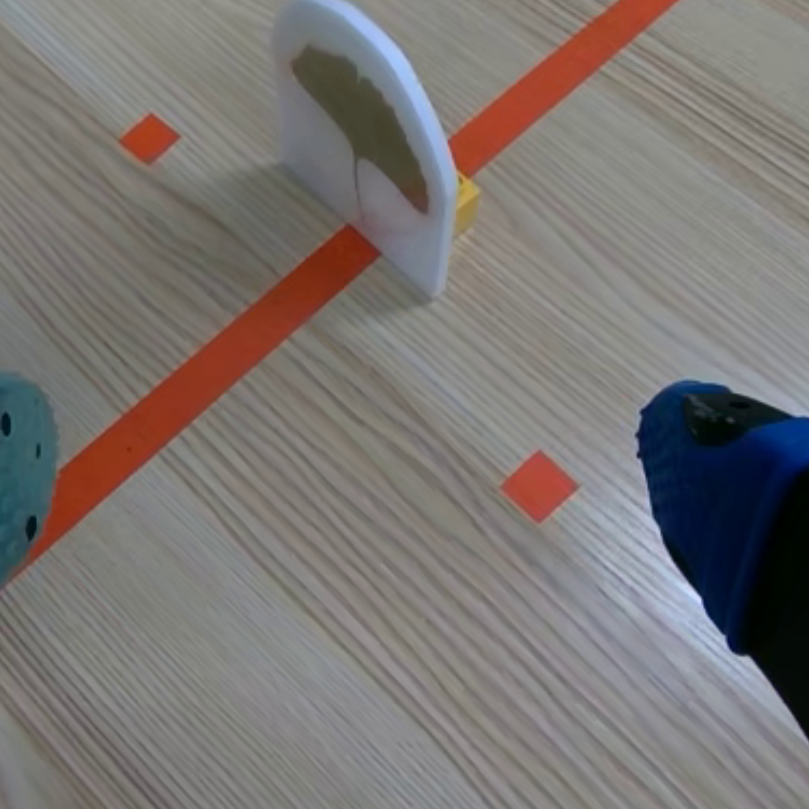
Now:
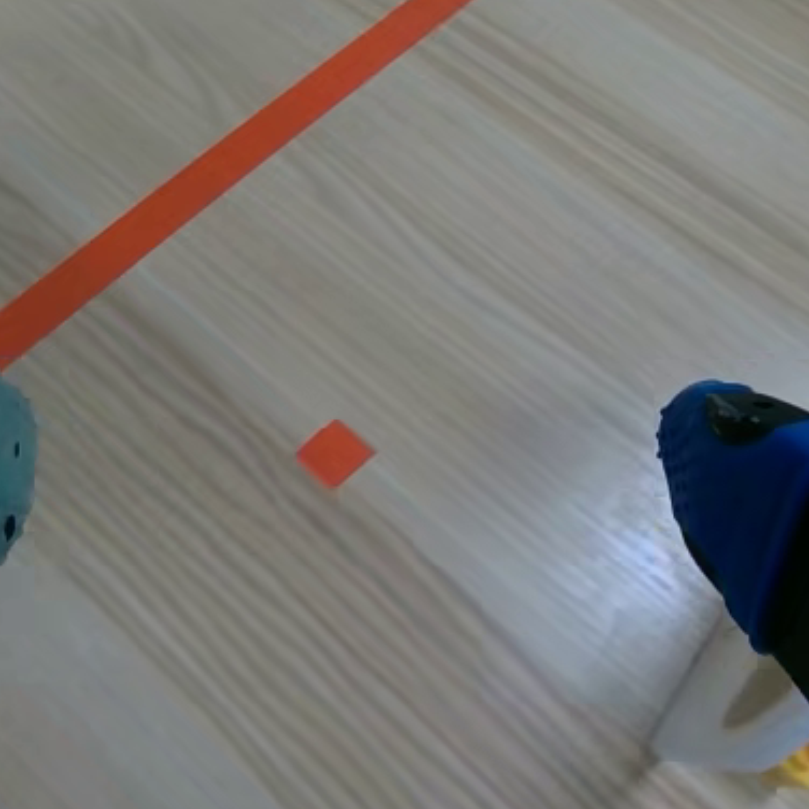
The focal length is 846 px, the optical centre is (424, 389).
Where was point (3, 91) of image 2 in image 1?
[202, 122]
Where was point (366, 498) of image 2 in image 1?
[570, 530]
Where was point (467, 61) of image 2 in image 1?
[651, 87]
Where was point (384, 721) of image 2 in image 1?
[596, 750]
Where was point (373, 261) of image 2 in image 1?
[567, 293]
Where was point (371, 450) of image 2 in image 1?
[573, 484]
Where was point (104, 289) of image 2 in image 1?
[308, 319]
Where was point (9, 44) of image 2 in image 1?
[205, 74]
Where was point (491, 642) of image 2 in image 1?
[698, 677]
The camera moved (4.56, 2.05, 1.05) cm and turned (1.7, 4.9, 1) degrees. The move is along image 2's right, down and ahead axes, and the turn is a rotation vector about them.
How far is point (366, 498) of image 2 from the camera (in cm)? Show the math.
Same point in image 1: (570, 530)
Lens distortion: small
Corrected for the turn = (570, 530) rotated by (-1.7, -4.9, -1) degrees = (500, 552)
Disparity in x = 500 − 366 = 134 px
Pixels from centre = 500 − 424 = 76 px
Depth = (focal length × move right − pixels from centre × move ahead) ÷ disparity = (846 × 4.56 − 76 × 1.05) ÷ 134 = (3857.76 − 79.8) ÷ 134 = 3777.96 ÷ 134 = 28.2 cm
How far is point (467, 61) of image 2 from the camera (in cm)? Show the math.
Same point in image 1: (651, 87)
Lens distortion: small
Corrected for the turn = (651, 87) rotated by (-1.7, -4.9, -1) degrees = (568, 117)
Disparity in x = 568 − 467 = 101 px
Pixels from centre = 568 − 424 = 144 px
Depth = (focal length × move right − pixels from centre × move ahead) ÷ disparity = (846 × 4.56 − 144 × 1.05) ÷ 101 = (3857.76 − 151.2) ÷ 101 = 3706.56 ÷ 101 = 36.7 cm
